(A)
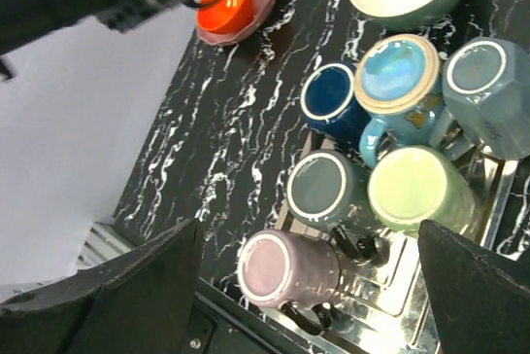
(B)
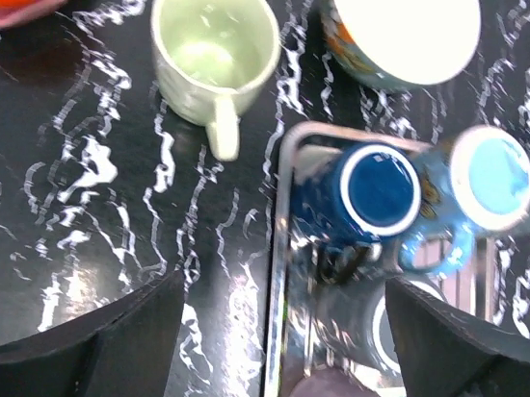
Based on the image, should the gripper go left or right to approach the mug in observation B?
Left
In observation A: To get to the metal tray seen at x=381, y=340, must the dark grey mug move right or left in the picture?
Left
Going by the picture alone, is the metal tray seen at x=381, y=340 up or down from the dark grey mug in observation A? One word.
Down
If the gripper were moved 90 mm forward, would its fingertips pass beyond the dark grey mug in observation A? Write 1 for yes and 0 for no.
0
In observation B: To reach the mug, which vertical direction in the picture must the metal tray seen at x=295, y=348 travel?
Up
